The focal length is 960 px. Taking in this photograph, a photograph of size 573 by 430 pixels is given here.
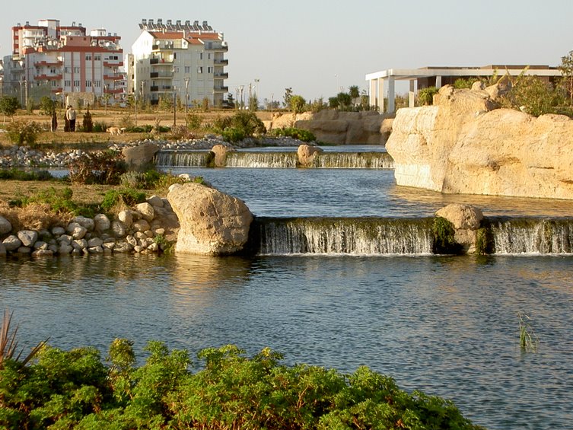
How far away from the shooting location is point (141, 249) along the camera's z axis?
2124cm

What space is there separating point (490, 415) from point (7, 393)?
4963 millimetres

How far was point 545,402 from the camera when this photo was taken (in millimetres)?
10790

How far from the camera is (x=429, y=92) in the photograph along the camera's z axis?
150 ft

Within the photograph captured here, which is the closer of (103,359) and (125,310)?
(103,359)

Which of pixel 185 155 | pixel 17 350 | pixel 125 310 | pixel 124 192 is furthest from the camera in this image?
pixel 185 155

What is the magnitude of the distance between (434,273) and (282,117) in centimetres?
5769

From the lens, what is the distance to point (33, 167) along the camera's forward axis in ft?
131

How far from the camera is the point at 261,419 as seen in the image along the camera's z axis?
7.91 metres

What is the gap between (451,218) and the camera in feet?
71.2

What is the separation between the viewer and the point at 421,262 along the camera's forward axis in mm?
20480

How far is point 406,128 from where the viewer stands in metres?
34.2

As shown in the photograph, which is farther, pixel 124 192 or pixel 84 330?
pixel 124 192

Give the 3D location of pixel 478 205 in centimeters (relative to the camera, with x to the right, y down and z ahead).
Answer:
(551, -29, 2782)

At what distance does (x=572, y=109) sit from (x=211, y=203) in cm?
3991

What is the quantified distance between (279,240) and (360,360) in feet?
30.7

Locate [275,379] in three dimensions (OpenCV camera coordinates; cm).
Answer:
(-10, 142, 835)

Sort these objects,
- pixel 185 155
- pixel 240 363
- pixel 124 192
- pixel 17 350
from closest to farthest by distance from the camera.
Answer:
pixel 240 363, pixel 17 350, pixel 124 192, pixel 185 155

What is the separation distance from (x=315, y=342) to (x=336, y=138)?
55442mm

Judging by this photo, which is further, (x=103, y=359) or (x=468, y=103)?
(x=468, y=103)

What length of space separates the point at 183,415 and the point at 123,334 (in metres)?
5.96

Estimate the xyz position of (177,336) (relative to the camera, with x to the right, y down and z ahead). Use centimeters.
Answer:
(-155, 173, 1373)

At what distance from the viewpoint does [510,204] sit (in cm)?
2764
